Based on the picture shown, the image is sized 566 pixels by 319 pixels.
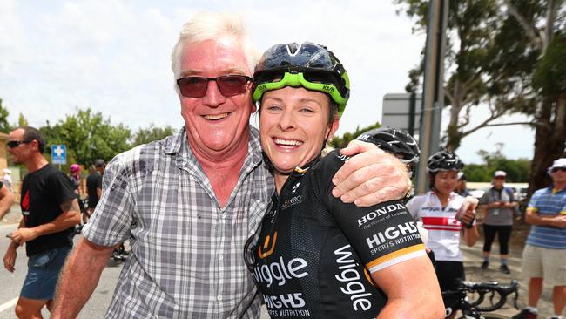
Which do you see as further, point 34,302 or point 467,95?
point 467,95

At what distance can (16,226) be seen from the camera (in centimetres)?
1362

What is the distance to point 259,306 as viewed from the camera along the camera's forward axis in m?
1.85

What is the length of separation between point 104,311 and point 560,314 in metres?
6.25

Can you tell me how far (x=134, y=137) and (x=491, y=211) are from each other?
62.5 m

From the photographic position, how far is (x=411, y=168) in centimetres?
205

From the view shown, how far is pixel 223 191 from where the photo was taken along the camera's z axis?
5.86ft

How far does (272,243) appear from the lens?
140 cm

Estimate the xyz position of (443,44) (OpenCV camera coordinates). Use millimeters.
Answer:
(2467, -1758, 5664)

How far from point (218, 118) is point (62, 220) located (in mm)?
3235

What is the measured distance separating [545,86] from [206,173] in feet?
33.2

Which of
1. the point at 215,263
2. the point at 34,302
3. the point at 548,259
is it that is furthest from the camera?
the point at 548,259

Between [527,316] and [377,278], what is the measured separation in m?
4.24

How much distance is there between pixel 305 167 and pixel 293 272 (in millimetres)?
449

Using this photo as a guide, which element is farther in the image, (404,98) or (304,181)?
(404,98)

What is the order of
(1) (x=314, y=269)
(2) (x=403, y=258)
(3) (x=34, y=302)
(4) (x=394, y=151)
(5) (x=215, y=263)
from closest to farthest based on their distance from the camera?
1. (2) (x=403, y=258)
2. (1) (x=314, y=269)
3. (5) (x=215, y=263)
4. (4) (x=394, y=151)
5. (3) (x=34, y=302)

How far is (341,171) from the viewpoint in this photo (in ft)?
4.07

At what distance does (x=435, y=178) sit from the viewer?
4754 millimetres

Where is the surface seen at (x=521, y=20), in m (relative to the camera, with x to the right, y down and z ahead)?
(9.71, -5.66, 15.05)

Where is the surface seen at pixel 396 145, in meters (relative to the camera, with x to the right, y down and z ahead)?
(0.61, -0.07, 1.99)

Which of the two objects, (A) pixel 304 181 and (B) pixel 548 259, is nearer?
(A) pixel 304 181

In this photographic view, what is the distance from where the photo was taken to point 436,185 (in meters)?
4.71

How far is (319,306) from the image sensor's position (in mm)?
1247
